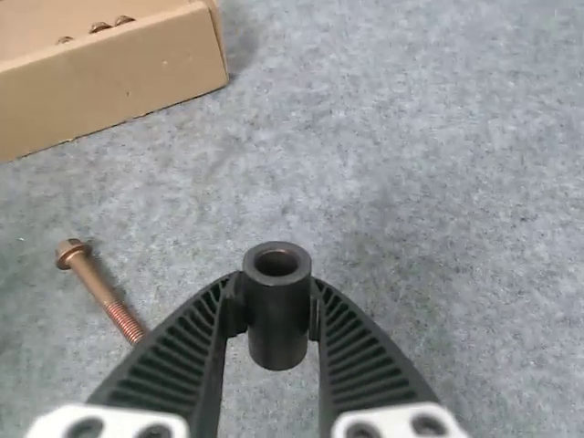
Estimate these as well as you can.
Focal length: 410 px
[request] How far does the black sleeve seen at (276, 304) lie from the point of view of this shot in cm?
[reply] 11.3 cm.
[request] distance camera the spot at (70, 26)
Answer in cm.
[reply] 34.2 cm.
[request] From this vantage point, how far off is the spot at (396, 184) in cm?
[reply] 26.9 cm.
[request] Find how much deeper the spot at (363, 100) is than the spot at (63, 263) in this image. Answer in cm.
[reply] 6.1 cm.
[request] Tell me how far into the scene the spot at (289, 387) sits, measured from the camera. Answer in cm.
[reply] 21.7 cm.
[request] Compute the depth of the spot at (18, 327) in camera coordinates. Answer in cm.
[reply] 23.4 cm.
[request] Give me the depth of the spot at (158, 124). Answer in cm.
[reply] 29.6 cm.
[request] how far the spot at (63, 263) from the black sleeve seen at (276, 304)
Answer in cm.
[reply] 18.1 cm.
